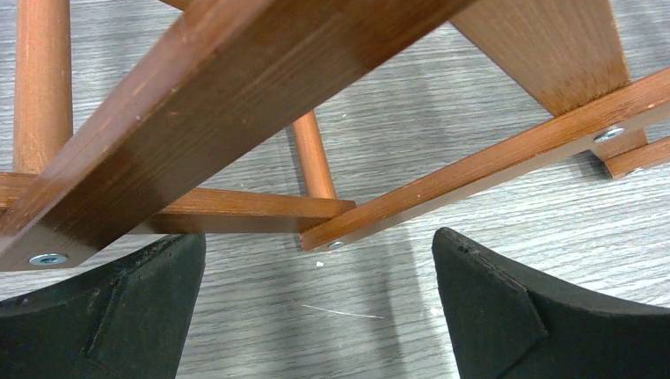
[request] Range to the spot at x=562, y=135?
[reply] The spot at x=562, y=135 sits about 4.3 inches away.
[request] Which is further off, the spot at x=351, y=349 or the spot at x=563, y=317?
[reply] Probably the spot at x=351, y=349.
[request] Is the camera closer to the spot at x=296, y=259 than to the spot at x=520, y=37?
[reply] No
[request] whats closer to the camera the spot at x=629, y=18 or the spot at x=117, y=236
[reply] Pretty sure it's the spot at x=117, y=236.
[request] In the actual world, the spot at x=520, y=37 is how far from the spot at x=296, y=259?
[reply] Just about 5.1 inches.
